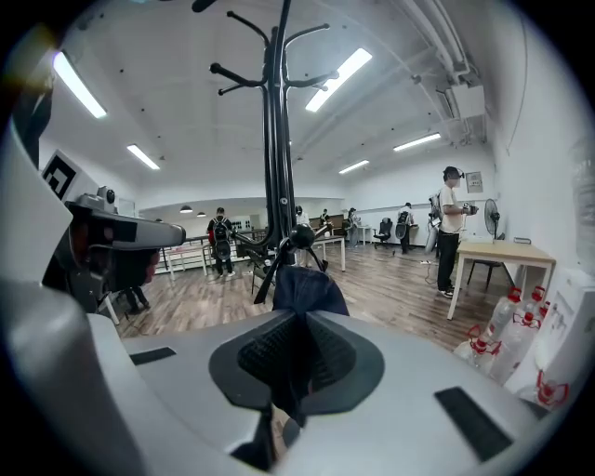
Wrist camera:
How much distance lies between pixel [423, 273] and the stand at pixel [272, 138], point to point? In cm, please.
Answer:
346
Camera-to-stand at pixel [272, 138] range? In cm, please.
Answer:
22
what depth is pixel [381, 158] at
In cm, please.
Answer:
443
